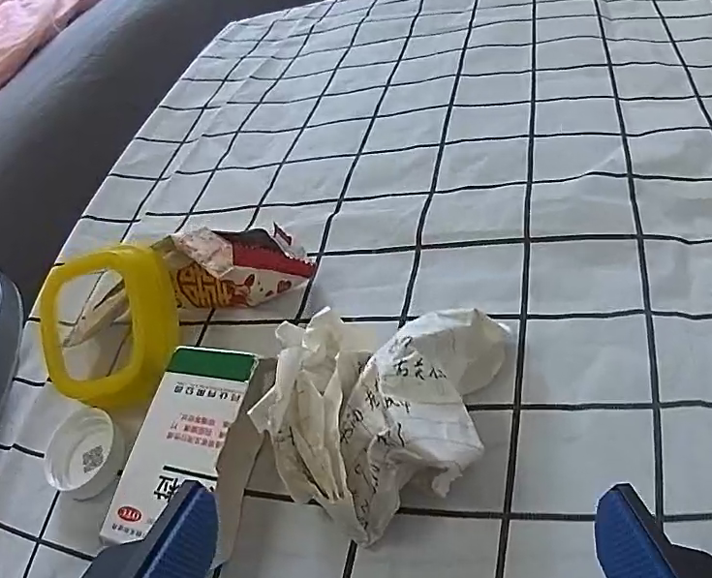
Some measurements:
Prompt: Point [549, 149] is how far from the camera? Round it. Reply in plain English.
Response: Seen from the camera, point [549, 149] lies at a depth of 0.27m.

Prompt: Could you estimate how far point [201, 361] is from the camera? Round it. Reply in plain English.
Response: The camera is separated from point [201, 361] by 0.21m.

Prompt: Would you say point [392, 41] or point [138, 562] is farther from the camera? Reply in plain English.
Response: In terms of distance to the camera, between point [392, 41] and point [138, 562] the larger belongs to point [392, 41].

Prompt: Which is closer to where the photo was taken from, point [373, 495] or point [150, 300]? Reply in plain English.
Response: Of point [373, 495] and point [150, 300], nearest the camera position is point [373, 495].

